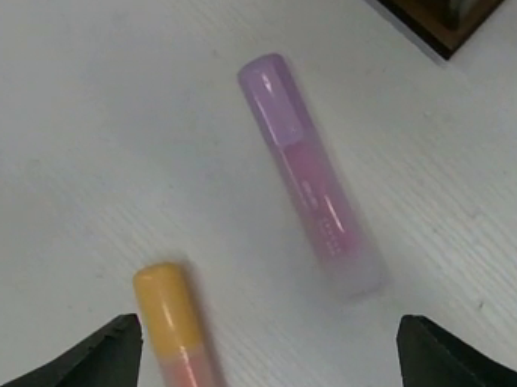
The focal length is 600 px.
- With the gripper at the image centre, which of its sides is more likely to bump the purple highlighter at x=347, y=255, right or left?
- Right.
- Which direction, right or left, would the orange-yellow highlighter at x=163, y=292 need to go to end up on the other side of the purple highlighter at x=347, y=255 as seen by the camera?
- Right.
